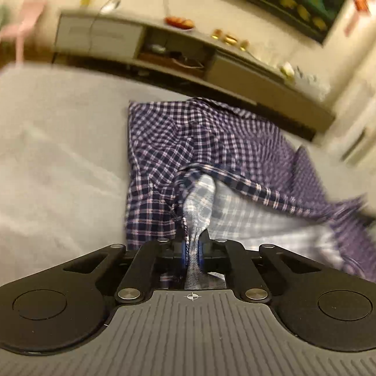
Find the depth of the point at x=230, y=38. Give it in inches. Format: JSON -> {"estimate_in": 52}
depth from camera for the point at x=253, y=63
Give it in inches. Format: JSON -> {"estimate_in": 49}
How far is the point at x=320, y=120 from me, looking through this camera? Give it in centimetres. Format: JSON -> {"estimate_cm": 154}
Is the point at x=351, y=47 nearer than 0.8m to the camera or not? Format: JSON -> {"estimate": false}
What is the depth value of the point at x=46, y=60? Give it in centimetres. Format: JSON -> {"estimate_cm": 105}
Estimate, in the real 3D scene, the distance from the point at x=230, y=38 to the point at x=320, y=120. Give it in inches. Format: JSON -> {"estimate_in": 40}
